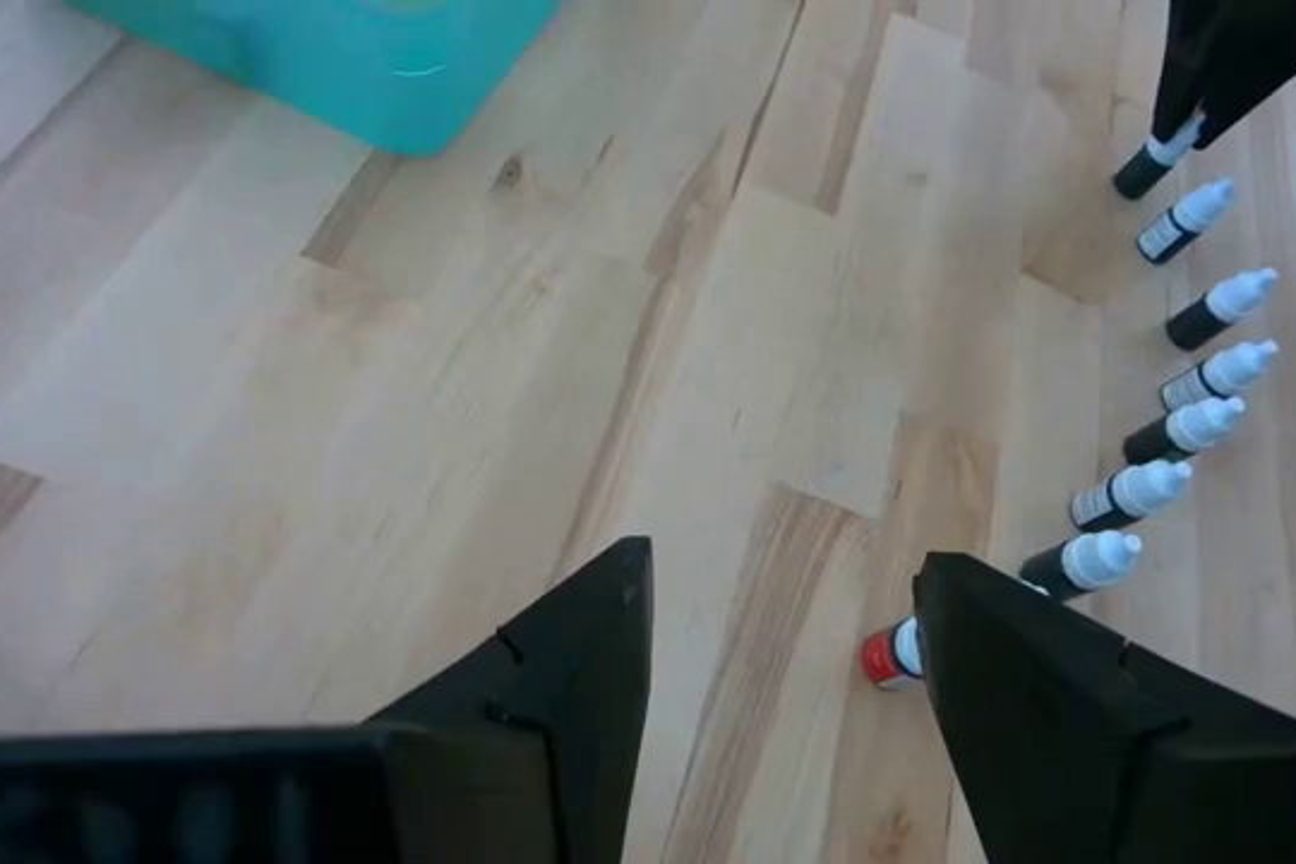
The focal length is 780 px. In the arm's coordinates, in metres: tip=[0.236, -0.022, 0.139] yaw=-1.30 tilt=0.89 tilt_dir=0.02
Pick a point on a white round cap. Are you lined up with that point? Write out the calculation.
White round cap: pixel (1102, 555)
Going straight down, the gripper lands at: (622, 726)
Offset right in the picture: about 0.144 m
Offset up in the picture: about 0.050 m
Picture right, in the arm's axes = (cos(yaw), sin(yaw)) = (cos(-1.30), sin(-1.30)) = (0.267, -0.964)
Picture up, in the arm's axes = (-sin(yaw), cos(yaw)) = (0.964, 0.267)
Move = offset right * picture right + offset up * picture up = 0.144 * (0.267, -0.964) + 0.050 * (0.964, 0.267) = (0.087, -0.125) m
Goal = tip + move = (0.236, -0.022) + (0.087, -0.125) = (0.323, -0.147) m
Length of the move = sqrt(0.087^2 + (-0.125)^2) = 0.152 m
Lined up (within 0.02 m)? 0.152 >= 0.02, so no
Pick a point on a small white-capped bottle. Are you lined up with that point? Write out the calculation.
Small white-capped bottle: pixel (1239, 296)
Going straight down, the gripper lands at: (622, 726)
Offset right in the picture: about 0.243 m
Offset up in the picture: about 0.173 m
Picture right, in the arm's axes = (cos(yaw), sin(yaw)) = (cos(-1.30), sin(-1.30)) = (0.267, -0.964)
Picture up, in the arm's axes = (-sin(yaw), cos(yaw)) = (0.964, 0.267)
Move = offset right * picture right + offset up * picture up = 0.243 * (0.267, -0.964) + 0.173 * (0.964, 0.267) = (0.232, -0.188) m
Goal = tip + move = (0.236, -0.022) + (0.232, -0.188) = (0.468, -0.210) m
Length of the move = sqrt(0.232^2 + (-0.188)^2) = 0.299 m
Lined up (within 0.02 m)? 0.299 >= 0.02, so no
